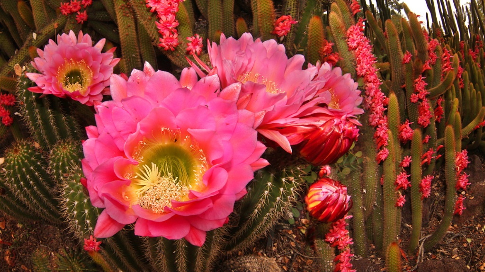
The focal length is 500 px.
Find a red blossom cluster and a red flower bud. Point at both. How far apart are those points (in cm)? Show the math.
Red blossom cluster: pixel (370, 86), depth: about 100.3 cm
Red flower bud: pixel (328, 141), depth: about 53.3 cm
Difference across the image: about 19.6 cm
Depth difference = 100.3 - 53.3 = 47.0 cm
Distance = sqrt(difference across the image^2 + depth difference^2) = sqrt(19.6^2 + 47.0^2) = 50.9 cm
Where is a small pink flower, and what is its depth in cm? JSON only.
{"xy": [74, 68], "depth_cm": 80.5}
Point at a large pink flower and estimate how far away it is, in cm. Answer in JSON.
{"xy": [168, 156], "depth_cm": 53.3}
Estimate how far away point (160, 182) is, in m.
0.511
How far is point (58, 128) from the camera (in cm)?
85.0
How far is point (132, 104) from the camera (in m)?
0.491
